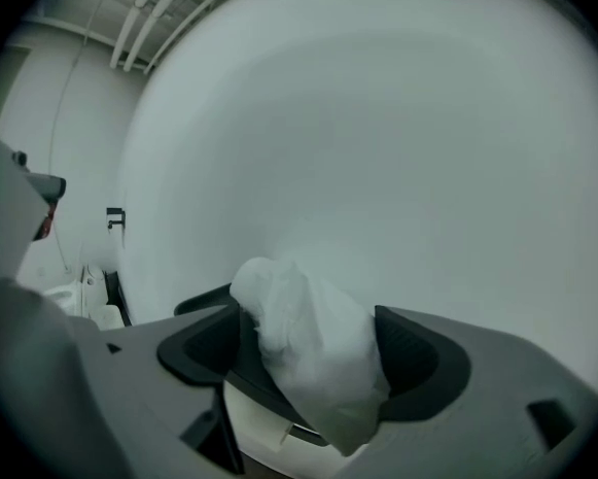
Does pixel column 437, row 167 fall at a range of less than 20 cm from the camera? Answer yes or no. yes
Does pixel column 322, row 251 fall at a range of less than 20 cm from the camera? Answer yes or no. yes
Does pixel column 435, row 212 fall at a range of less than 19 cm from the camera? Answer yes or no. yes
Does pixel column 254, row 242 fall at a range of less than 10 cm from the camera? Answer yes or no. no
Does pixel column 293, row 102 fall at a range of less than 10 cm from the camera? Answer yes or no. no
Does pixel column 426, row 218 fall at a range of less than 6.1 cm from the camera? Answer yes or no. no
